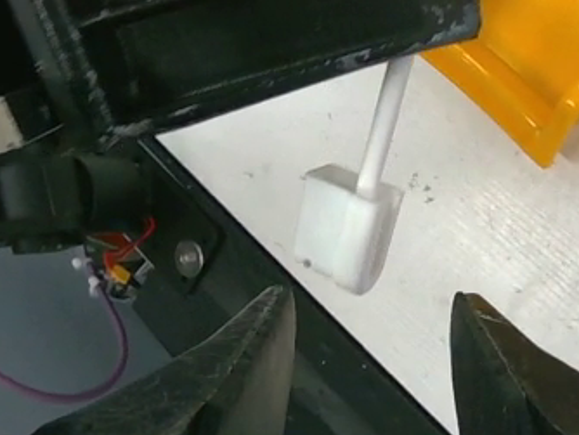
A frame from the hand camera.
How far does the camera sit from the spot at (396, 262)? Roughly 18.0 in.
Camera-wise, the spot at (25, 321) or the spot at (174, 45), which is closer? The spot at (174, 45).
Out of the spot at (85, 168) and the spot at (441, 330), which is closer in? The spot at (441, 330).
